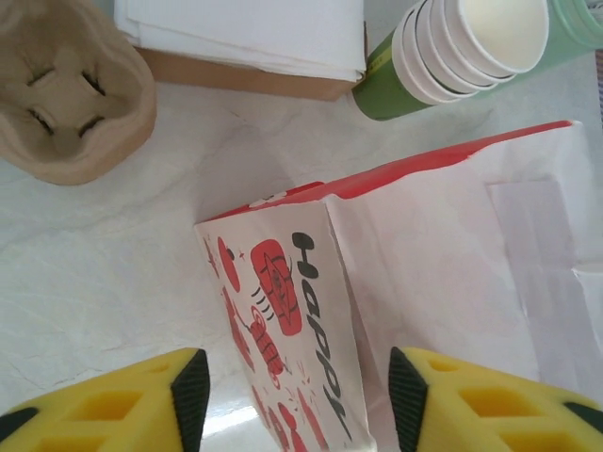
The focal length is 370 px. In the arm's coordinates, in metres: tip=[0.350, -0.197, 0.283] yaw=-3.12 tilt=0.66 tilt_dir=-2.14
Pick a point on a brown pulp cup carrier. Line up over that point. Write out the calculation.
Brown pulp cup carrier: at (78, 96)
Going straight down, the gripper lands at: (180, 288)
Offset right in the picture ≈ -0.080 m
Offset up in the picture ≈ 0.144 m
Picture right, in the arm's axes = (cos(yaw), sin(yaw)) = (cos(-3.12), sin(-3.12)) = (-1.000, -0.022)
Picture up, in the arm's axes = (-sin(yaw), cos(yaw)) = (0.022, -1.000)
Move = offset right × picture right + offset up × picture up = -0.080 × (-1.000, -0.022) + 0.144 × (0.022, -1.000) = (0.083, -0.142) m
New position = tip + move = (0.350, -0.197) + (0.083, -0.142) = (0.433, -0.339) m
Length of the move = √(0.083² + (-0.142)²) = 0.164 m
Already lined up (within 0.02 m)? 0.164 ≥ 0.02, so no
